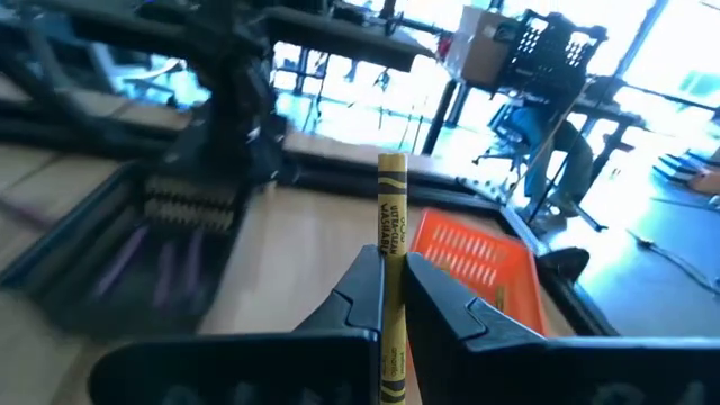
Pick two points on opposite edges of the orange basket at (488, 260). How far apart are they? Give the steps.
Actual size ≈ 12.3 cm
Edges: (422, 217), (539, 295)
Apparent size = sqrt((539 - 422)^2 + (295 - 217)^2) = 141 px
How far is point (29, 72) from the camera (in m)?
0.348
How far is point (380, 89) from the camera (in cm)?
332.3
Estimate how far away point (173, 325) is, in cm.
24.6
